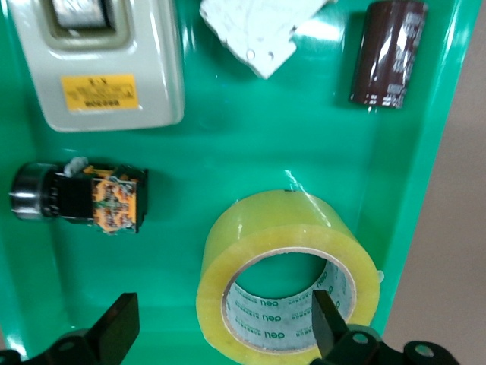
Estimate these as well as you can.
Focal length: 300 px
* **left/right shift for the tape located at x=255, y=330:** 17 mm right.
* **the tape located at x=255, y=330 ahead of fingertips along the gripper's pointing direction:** 33 mm.
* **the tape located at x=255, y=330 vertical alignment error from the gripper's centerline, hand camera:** 40 mm down.
